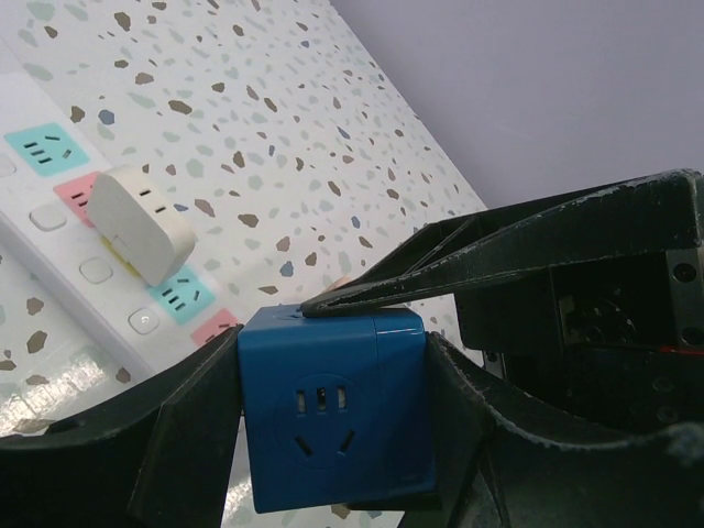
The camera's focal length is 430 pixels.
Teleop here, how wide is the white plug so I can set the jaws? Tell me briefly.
About 67mm, judging by the image.
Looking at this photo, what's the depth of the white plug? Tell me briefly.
241mm, roughly.
